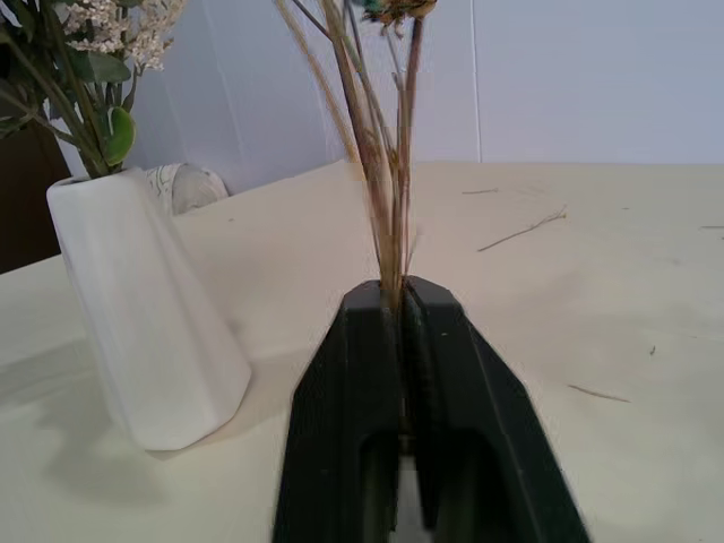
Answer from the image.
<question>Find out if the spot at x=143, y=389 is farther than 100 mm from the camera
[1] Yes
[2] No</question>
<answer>1</answer>
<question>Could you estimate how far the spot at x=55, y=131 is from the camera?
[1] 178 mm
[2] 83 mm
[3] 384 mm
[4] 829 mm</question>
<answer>1</answer>
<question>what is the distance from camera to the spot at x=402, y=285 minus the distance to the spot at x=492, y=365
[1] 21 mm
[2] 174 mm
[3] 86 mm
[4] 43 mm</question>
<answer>1</answer>
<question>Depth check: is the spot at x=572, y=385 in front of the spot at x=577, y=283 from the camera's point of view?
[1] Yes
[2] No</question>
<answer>1</answer>
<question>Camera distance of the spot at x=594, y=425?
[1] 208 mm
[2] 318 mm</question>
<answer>1</answer>
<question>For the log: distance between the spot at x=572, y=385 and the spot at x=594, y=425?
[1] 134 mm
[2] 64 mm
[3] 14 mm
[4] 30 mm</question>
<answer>4</answer>
